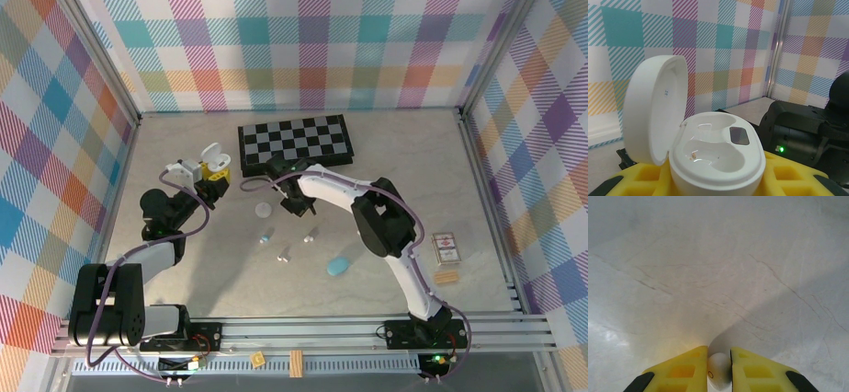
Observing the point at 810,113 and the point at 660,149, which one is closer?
the point at 660,149

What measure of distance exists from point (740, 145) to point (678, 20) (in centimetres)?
50.9

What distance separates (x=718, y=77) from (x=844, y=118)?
514 mm

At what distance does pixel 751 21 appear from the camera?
69.4cm

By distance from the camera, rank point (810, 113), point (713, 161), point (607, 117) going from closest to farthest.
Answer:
point (713, 161), point (810, 113), point (607, 117)

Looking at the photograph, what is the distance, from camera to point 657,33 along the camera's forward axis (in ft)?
1.512

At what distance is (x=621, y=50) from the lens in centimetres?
41.6

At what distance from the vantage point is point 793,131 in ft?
0.567

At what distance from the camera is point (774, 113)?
182mm

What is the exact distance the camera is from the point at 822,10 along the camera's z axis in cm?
70.6

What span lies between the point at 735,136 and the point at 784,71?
905 millimetres

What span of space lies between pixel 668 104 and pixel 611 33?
0.419 m

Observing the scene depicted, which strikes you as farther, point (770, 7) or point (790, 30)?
point (790, 30)

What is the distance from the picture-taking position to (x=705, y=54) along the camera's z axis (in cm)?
59.3

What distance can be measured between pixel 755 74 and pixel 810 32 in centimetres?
32.0

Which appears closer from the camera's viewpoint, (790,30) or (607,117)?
(607,117)

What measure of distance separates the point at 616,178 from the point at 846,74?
9.66 inches

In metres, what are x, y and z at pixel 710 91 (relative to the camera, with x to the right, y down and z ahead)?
(-0.022, -0.030, 0.668)

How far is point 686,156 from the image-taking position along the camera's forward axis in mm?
61

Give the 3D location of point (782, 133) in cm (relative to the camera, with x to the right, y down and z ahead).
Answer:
(7.1, 3.7, 17.2)

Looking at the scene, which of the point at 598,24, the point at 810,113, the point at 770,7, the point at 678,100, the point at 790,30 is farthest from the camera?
the point at 790,30

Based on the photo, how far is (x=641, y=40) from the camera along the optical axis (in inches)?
17.30

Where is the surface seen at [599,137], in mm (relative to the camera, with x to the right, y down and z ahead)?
(-327, 110, 444)
